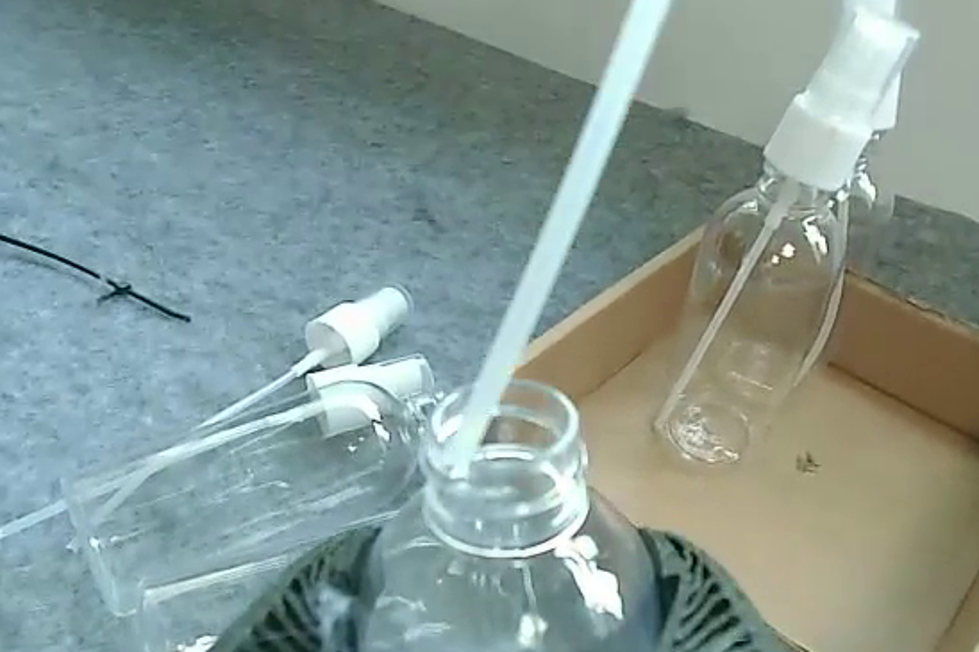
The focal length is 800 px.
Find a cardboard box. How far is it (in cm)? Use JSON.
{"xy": [890, 526], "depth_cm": 26.8}
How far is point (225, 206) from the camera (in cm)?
37.7
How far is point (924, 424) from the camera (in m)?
0.30
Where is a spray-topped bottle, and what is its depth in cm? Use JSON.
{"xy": [761, 295], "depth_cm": 23.7}
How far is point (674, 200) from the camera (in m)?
0.41
